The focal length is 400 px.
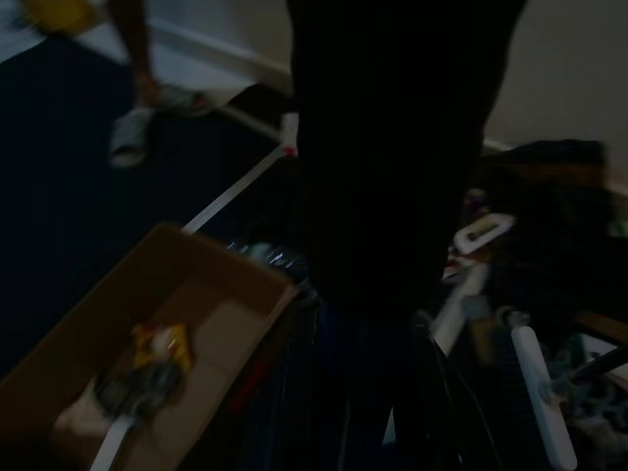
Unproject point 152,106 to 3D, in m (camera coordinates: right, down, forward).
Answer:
(-0.511, -0.398, 1.224)

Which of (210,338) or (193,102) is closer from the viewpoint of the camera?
(210,338)

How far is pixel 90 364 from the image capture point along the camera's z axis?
680 millimetres

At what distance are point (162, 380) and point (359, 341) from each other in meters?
0.724

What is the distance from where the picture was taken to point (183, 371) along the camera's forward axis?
2.356 feet

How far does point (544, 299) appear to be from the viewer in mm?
746

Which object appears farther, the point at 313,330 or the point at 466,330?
the point at 466,330

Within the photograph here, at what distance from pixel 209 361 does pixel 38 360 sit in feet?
0.857

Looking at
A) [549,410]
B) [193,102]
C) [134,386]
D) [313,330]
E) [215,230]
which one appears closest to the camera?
[313,330]

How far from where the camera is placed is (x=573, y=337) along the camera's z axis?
70.2 centimetres

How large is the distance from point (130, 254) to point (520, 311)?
0.715 meters

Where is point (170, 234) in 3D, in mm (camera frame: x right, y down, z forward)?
(-266, -2, 716)

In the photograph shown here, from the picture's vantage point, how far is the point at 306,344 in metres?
0.081

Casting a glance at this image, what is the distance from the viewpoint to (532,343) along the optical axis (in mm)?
603

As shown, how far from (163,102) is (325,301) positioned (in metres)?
1.298

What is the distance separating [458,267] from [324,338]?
2.628 feet

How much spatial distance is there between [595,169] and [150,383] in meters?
0.931

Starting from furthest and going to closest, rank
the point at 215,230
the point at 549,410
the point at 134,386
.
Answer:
the point at 215,230 → the point at 134,386 → the point at 549,410

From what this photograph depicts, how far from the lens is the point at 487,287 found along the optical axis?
2.611 feet

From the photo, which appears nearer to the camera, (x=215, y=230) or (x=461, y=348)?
(x=461, y=348)

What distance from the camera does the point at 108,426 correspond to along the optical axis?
0.655 meters

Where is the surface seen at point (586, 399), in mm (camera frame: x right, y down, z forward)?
(449, 276, 666)

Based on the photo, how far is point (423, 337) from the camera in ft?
0.259
